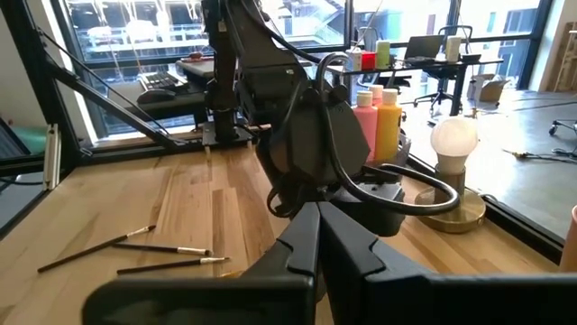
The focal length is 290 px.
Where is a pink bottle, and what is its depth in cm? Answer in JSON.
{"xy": [365, 111], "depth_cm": 50.6}
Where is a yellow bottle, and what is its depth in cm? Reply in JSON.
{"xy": [389, 109], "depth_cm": 51.2}
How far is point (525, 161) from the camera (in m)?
2.441
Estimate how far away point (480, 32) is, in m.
3.847
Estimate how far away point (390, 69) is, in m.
2.414
